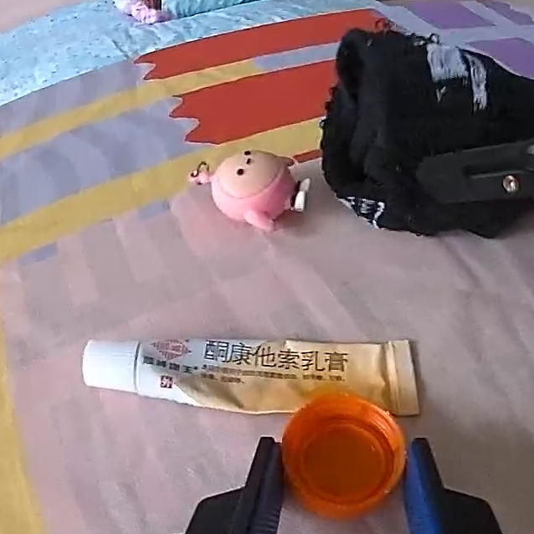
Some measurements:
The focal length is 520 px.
<question>Find the orange plastic cap and give the pixel. Answer "n/a" if you can't see it.</question>
<answer>(344, 456)</answer>
<question>Is there a flattened ointment tube in this image?</question>
<answer>yes</answer>
<question>Please report the distance between the lens and the small pink toy. Answer "n/a" if you can't see it.</question>
<answer>0.171 m or so.</answer>
